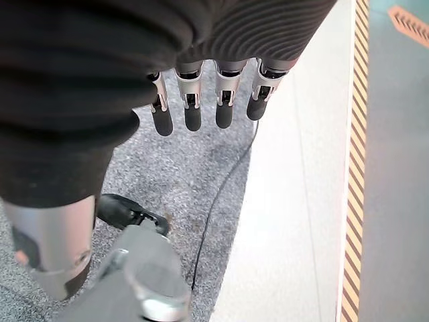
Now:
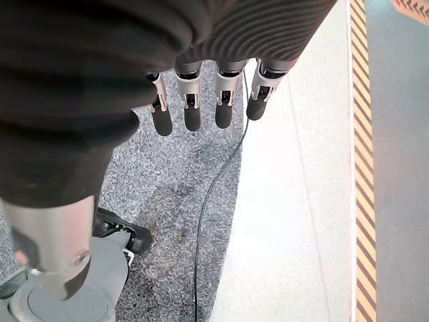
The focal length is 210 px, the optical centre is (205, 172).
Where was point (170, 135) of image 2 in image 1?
[188, 135]
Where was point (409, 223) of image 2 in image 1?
[393, 223]
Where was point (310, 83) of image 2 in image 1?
[314, 92]
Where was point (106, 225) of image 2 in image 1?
[132, 212]
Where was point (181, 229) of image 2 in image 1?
[195, 220]
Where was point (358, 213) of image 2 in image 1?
[348, 212]
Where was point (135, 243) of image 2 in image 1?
[157, 229]
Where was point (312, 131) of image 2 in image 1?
[313, 136]
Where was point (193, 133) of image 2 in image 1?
[208, 134]
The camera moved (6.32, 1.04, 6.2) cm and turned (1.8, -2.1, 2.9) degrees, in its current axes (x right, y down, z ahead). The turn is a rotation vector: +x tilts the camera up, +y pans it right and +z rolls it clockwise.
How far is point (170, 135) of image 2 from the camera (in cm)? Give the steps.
Match in image 1: (188, 135)
Lens distortion: small
Corrected for the turn = (188, 135) rotated by (-1.8, 2.1, -2.9) degrees = (194, 143)
Shift in x = 194 - 170 = 24 px
Pixels from centre = 194 - 205 = -11 px
Depth = (focal length × move right - pixels from centre × move ahead) / shift = (210 × 6.32 - (-11) × 6.2) / 24 = (1327.2 - (-68.2)) / 24 = 1395.4 / 24 = 58.1 cm
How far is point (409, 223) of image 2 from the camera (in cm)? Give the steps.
Match in image 1: (393, 223)
Lens distortion: small
Corrected for the turn = (393, 223) rotated by (-1.8, 2.1, -2.9) degrees = (412, 222)
Shift in x = 412 - 409 = 3 px, too small to triangulate
Estimated depth ≈ 77.3 cm
